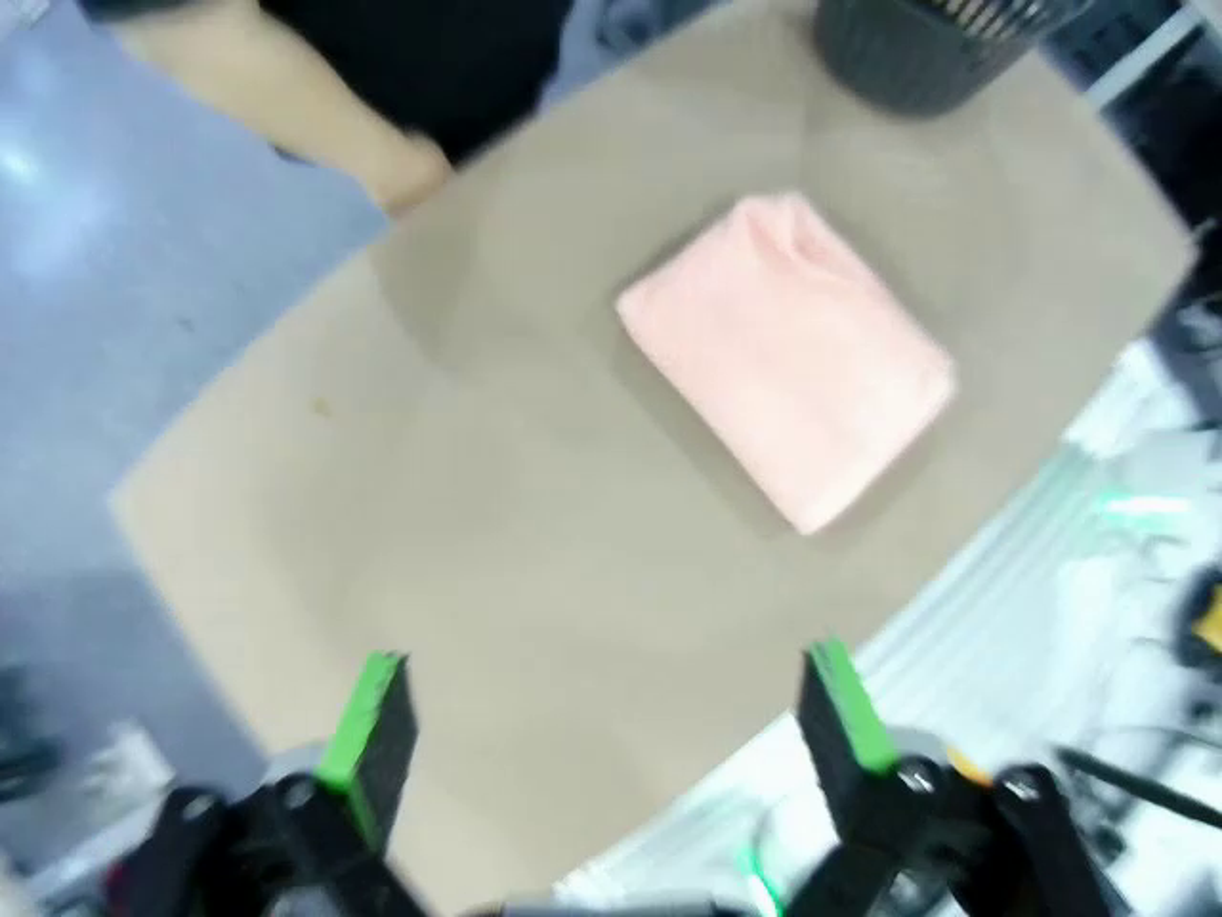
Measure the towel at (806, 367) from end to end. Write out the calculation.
Real size ≈ 25.4 cm
Edges: (697, 239), (890, 464)
Apparent size = sqrt((890 - 697)^2 + (464 - 239)^2) = 296 px
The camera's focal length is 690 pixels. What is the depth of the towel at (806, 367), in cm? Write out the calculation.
Depth = focal length * real size / apparent size = 690 * 25.4 / 296 = 59.2 cm
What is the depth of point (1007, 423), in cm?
62.5
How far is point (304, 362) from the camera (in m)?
0.62
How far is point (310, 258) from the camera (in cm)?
152.2
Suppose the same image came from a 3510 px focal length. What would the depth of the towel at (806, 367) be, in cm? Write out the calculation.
Depth = focal length * real size / apparent size = 3510 * 25.4 / 296 = 301.2 cm
